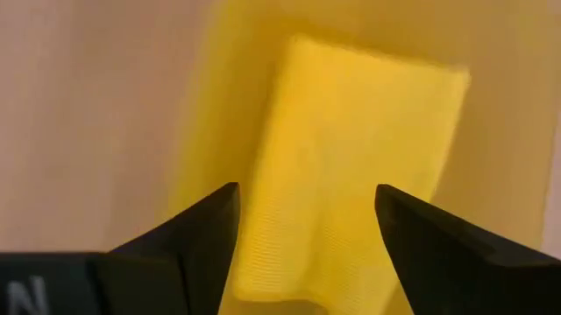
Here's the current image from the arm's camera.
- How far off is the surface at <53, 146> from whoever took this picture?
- approx. 0.171 m
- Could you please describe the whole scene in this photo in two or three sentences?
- The photo is a blurry close-up of a bright yellow, roughly rectangular item that looks like folded cloth, lying on a darker yellow-tan area. Two black gripper fingers reach in from the lower left and lower right, and the surface at the left is a plain brownish-pink.
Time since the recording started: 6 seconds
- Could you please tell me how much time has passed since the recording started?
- 6 seconds
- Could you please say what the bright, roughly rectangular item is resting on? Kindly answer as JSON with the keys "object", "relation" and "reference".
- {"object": "bright yellow rectangular item", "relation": "on", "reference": "darker yellow-tan area"}
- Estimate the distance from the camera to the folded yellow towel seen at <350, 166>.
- approx. 0.188 m
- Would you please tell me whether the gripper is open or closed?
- It is open.
